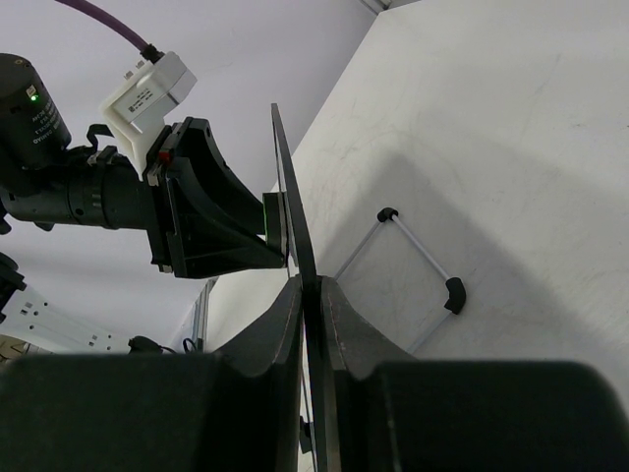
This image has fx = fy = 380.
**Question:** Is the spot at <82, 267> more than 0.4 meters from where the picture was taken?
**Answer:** Yes

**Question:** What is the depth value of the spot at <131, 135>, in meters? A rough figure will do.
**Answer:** Approximately 0.23 meters

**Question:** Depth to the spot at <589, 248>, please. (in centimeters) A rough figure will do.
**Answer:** Approximately 21 centimeters

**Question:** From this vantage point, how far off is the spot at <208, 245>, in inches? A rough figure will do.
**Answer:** Approximately 12 inches

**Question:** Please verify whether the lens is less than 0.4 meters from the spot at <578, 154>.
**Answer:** Yes

